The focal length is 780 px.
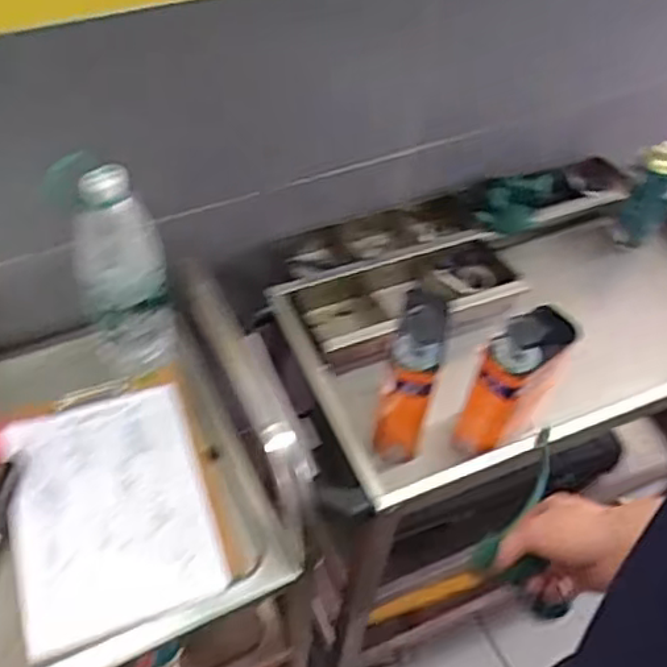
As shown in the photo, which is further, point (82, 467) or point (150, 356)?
point (150, 356)

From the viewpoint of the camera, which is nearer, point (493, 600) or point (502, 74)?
point (502, 74)

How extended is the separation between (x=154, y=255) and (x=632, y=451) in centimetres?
86.3

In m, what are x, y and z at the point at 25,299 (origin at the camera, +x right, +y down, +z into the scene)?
(-0.403, -0.045, 1.037)

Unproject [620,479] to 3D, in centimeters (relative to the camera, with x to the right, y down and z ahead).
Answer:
(48.8, 24.7, 132.8)

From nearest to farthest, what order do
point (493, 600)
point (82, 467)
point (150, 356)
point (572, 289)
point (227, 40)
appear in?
point (227, 40)
point (82, 467)
point (150, 356)
point (572, 289)
point (493, 600)

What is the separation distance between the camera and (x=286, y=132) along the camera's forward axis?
104.6cm

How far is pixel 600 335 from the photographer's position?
46.89 inches

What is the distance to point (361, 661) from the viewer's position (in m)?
1.447

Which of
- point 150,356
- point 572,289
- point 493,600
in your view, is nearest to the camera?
point 150,356

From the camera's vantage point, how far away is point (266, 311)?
3.471 ft

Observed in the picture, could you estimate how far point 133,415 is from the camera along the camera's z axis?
103.6cm

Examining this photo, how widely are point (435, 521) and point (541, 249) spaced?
0.448 m

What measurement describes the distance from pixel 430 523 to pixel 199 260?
504mm

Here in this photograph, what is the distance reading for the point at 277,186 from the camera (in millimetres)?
1102

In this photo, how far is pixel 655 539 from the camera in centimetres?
38.7

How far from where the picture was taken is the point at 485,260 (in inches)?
46.31

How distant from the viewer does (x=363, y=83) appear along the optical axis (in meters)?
1.043

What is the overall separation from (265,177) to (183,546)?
49.7cm

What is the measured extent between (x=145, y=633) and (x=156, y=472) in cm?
19.2

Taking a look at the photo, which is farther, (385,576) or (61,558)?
(385,576)

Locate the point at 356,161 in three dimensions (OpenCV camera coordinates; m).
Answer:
(0.034, -0.253, 1.138)

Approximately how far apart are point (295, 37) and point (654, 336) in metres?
0.704
